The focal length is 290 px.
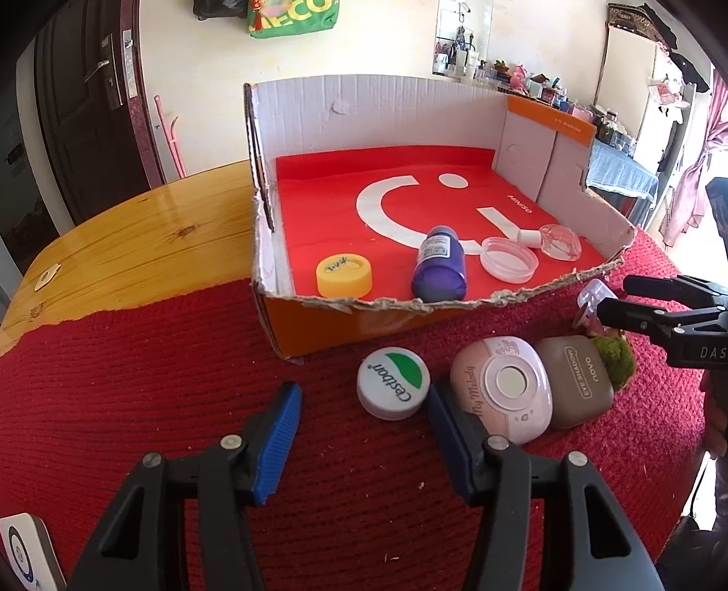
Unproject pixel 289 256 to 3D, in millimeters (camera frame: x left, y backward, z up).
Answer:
(49, -183, 26)

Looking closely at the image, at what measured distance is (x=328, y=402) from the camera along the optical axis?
121 mm

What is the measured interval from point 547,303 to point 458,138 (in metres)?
0.218

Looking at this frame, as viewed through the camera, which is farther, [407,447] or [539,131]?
[539,131]

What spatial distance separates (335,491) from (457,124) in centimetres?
34.2

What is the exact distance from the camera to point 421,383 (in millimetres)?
112

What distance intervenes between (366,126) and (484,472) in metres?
0.288

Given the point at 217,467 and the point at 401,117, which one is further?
the point at 401,117

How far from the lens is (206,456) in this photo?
61 mm

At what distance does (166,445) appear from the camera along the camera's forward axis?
9.8 cm

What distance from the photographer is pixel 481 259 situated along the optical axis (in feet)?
0.580

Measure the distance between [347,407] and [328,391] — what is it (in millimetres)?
12

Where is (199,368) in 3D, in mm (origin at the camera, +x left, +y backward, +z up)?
(86, -128, -36)

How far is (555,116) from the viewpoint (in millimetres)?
195

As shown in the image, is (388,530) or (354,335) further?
(354,335)

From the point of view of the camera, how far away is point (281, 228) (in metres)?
0.212

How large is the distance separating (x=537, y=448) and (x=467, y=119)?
31.8cm

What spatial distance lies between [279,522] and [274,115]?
288 mm

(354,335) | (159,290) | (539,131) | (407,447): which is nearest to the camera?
(407,447)

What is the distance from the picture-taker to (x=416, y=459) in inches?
4.05

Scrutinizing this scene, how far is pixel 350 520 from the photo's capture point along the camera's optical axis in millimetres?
85

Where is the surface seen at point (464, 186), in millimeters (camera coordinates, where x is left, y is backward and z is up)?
(-105, -272, 115)

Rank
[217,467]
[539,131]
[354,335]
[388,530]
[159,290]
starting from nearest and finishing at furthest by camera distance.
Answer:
[217,467]
[388,530]
[354,335]
[159,290]
[539,131]
